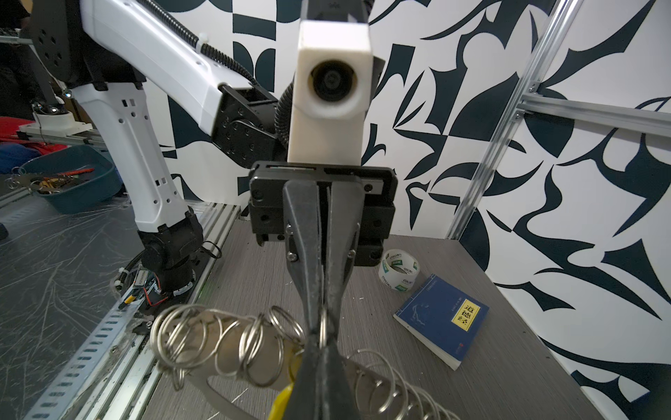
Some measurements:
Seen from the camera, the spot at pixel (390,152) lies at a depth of 68.8 cm.
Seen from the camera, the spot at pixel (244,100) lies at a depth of 24.0 cm.
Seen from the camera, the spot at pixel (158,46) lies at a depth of 25.2 cm.
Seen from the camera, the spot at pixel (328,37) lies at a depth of 9.5 cm.
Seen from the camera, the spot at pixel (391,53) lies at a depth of 56.9 cm.
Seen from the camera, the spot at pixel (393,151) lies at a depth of 68.7 cm.
